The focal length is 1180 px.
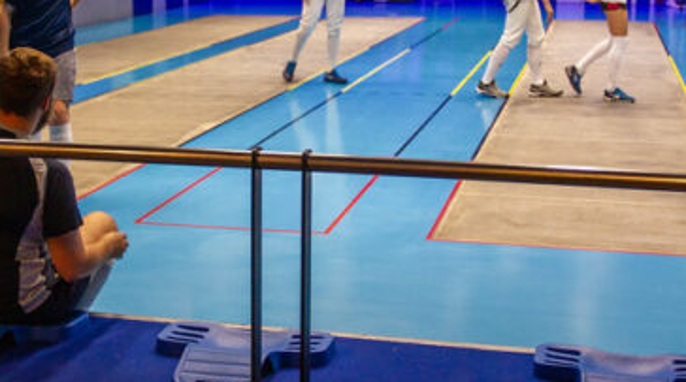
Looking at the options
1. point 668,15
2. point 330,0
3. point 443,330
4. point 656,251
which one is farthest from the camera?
point 668,15

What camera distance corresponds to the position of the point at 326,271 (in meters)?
5.65

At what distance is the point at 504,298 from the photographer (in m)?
5.24

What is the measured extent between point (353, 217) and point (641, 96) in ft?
16.7

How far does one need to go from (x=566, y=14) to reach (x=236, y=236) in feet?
54.4

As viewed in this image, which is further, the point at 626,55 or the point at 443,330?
the point at 626,55

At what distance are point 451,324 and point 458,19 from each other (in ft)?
50.0

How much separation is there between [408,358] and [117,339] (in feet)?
3.66

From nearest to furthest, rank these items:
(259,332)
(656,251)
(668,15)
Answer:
(259,332), (656,251), (668,15)

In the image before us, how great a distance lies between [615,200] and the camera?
7.09 m

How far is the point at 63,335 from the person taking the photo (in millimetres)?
4520

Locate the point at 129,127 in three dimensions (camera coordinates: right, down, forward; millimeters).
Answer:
(-1650, -492, 9012)

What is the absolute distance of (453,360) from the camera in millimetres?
4406

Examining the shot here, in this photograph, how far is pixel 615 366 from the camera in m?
4.26

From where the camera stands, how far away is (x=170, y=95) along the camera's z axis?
1073 cm

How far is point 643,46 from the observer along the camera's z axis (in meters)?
15.6

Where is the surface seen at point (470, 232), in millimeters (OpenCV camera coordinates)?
(674, 217, 6338)

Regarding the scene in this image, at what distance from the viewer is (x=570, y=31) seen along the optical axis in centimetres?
1798

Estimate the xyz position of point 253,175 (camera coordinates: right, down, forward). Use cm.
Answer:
(-25, -4, 328)

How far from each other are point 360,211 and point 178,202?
109cm

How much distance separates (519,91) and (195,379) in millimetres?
7545

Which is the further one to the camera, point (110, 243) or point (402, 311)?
point (402, 311)

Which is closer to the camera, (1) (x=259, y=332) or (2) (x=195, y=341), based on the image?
(1) (x=259, y=332)
